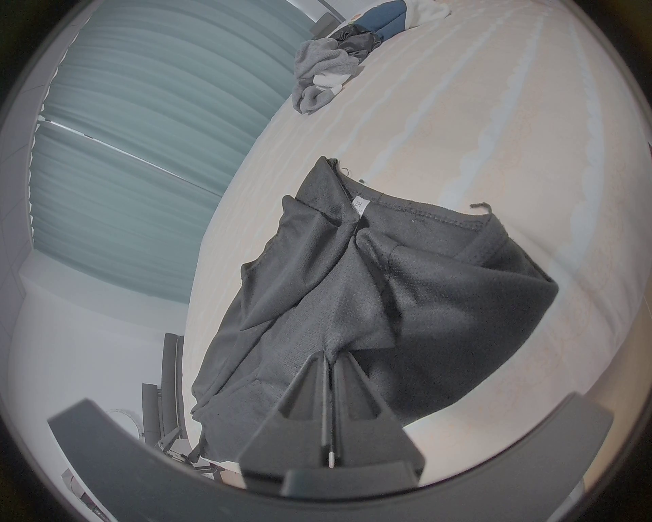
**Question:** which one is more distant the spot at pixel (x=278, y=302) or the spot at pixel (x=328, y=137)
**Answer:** the spot at pixel (x=328, y=137)

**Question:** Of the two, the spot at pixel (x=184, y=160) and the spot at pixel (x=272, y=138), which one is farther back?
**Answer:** the spot at pixel (x=184, y=160)

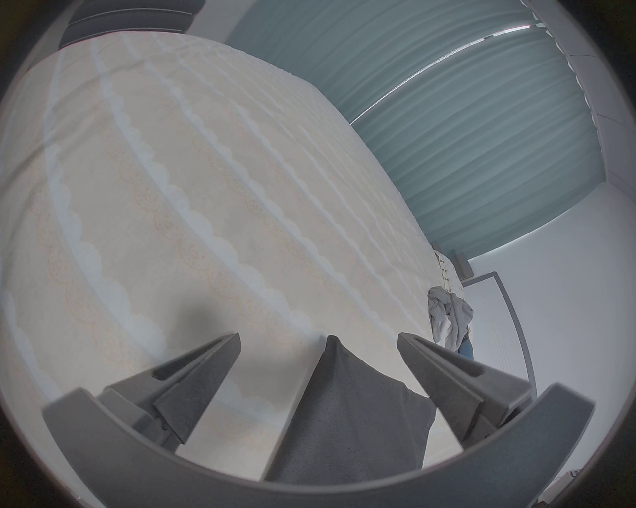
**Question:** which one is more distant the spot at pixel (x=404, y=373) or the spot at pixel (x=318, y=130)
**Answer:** the spot at pixel (x=318, y=130)

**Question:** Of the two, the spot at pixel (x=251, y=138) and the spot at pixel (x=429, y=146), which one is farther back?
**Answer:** the spot at pixel (x=429, y=146)

